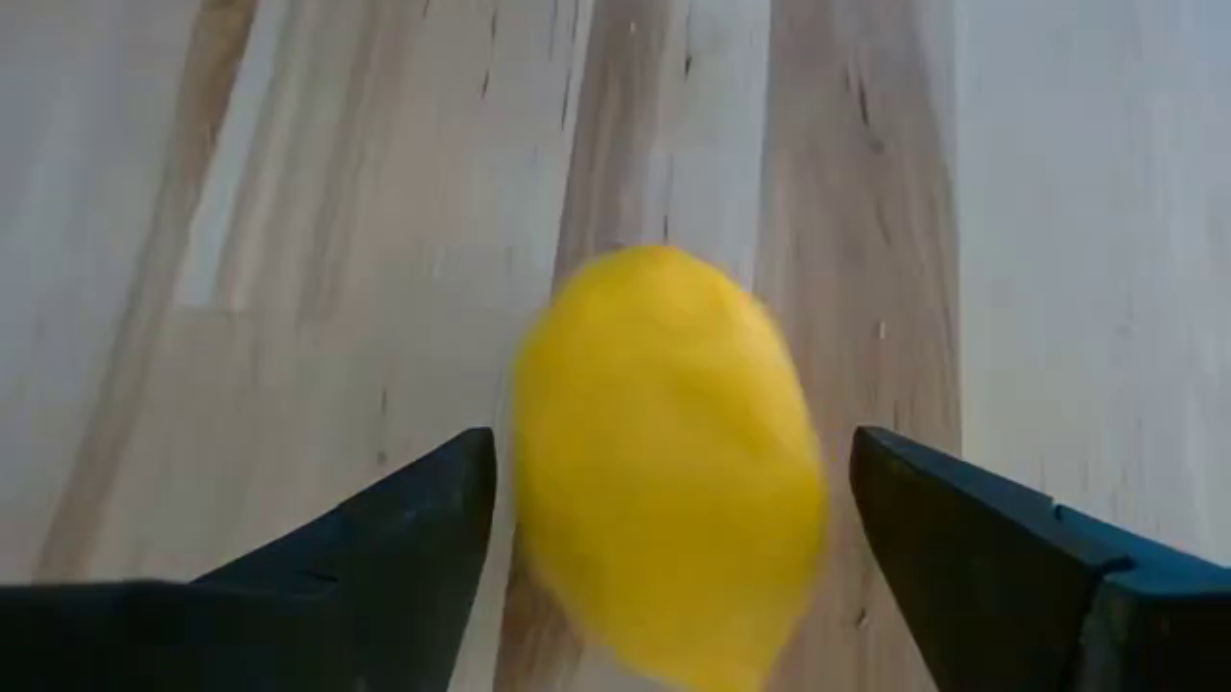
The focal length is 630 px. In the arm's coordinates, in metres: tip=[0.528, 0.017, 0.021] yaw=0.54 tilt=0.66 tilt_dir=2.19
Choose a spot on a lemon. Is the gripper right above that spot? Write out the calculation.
Lemon: at (664, 462)
Going straight down, the gripper lands at: (686, 453)
Error right in the picture: about -0.004 m
Error up in the picture: about -0.002 m
Picture right, in the arm's axes = (cos(yaw), sin(yaw)) = (cos(0.54), sin(0.54)) = (0.858, 0.514)
Picture up, in the arm's axes = (-sin(yaw), cos(yaw)) = (-0.514, 0.858)
Move = error right * picture right + error up * picture up = -0.004 * (0.858, 0.514) + (-0.002) * (-0.514, 0.858) = (-0.002, -0.004) m
Target = tip + move = (0.528, 0.017) + (-0.002, -0.004) = (0.526, 0.013) m
Length of the move = sqrt((-0.002)^2 + (-0.004)^2) = 0.004 m
Lined up (within 0.02 m)? 0.004 < 0.02, so yes
